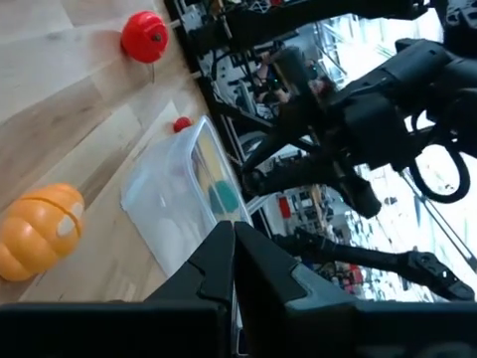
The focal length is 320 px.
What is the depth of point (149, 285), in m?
0.32
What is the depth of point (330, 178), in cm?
31.5
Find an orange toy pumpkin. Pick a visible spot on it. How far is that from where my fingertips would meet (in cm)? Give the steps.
Where the fingertips would meet: pixel (238, 238), depth ≈ 11.0 cm
Orange toy pumpkin: pixel (42, 225), depth ≈ 18.5 cm
Ahead = object depth − fingertip depth = 18.5 − 11.0 = 7.5 cm
Right of the fingertips ≈ -10.6 cm
Down from the fingertips ≈ 0.6 cm
Total distance = √(ahead² + right² + down²) = √(7.5² + (-10.6)² + 0.6²) = 13.0 cm
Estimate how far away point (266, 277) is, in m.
0.07
